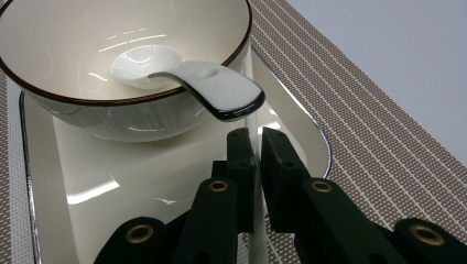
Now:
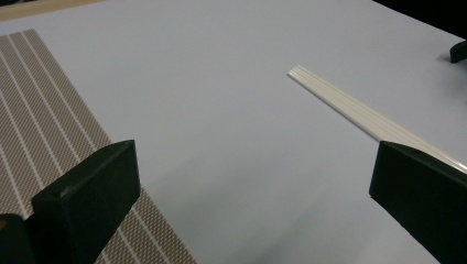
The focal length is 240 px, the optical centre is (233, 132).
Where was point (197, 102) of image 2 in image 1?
[393, 25]
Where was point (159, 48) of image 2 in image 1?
out of view
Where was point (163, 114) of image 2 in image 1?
[366, 30]
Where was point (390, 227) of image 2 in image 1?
out of view
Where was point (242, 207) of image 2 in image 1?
[459, 108]
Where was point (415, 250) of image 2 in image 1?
out of view
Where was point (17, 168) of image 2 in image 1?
[267, 48]
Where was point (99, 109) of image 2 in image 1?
[310, 18]
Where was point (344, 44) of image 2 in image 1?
out of view
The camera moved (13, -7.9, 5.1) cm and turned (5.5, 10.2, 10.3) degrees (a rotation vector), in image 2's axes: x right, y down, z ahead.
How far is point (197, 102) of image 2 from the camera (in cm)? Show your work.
Match in image 1: (393, 25)
Lens distortion: small
With the camera's turn undone = (393, 25) rotated by (-5.5, -10.2, -10.3) degrees = (316, 39)
Parallax in x = 316 - 197 = 119 px
Pixels from centre = 316 - 233 = 83 px
Depth = (focal length * move right - pixels from centre * move ahead) / parallax = (240 * 13 - 83 * 5.1) / 119 = (3120 - 423.3) / 119 = 2696.7 / 119 = 22.7 cm
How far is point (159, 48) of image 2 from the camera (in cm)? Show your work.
Match in image 1: out of view, so can't triangulate
Estimated depth ≈ 27.0 cm
